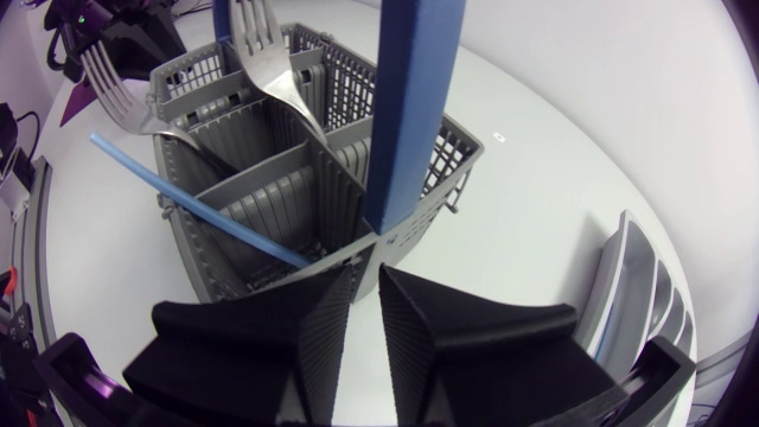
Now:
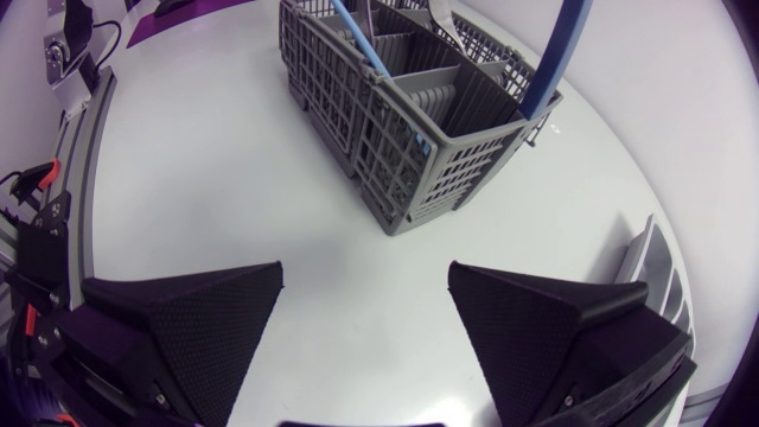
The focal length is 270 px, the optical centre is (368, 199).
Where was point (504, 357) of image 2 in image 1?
on the gripper
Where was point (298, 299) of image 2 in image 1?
hidden
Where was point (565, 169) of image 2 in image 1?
[515, 184]
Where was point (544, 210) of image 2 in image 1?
[493, 245]
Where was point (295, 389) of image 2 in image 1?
out of view
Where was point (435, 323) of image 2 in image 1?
[370, 405]
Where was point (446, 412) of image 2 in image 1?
out of view
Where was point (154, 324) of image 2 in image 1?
on the gripper
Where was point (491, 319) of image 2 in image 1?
on the gripper
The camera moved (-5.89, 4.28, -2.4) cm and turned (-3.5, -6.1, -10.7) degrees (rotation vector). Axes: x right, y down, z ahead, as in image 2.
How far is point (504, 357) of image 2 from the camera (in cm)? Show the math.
Same point in image 1: it moves with the camera, so can't triangulate
Estimated depth ≈ 5.7 cm
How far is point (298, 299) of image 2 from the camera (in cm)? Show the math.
Same point in image 1: hidden, so can't triangulate
Estimated depth ≈ 17.9 cm
